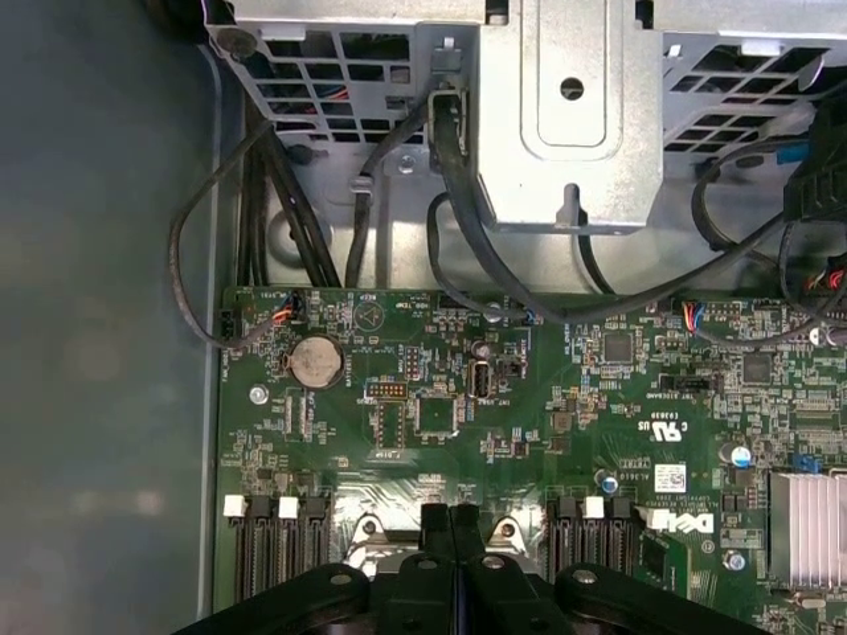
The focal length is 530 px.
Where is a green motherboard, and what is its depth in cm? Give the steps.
Location: (651, 453)
Opposite edges: (217, 445), (837, 472)
Size in the image = √((837 - 217)² + (472 - 445)²) = 621 px
True size ≈ 25.0 cm
Depth = focal length · true size / size in the image = 530 · 25.0 / 621 = 21.3 cm
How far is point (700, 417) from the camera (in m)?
0.214
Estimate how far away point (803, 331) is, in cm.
21.5
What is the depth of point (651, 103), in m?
0.135
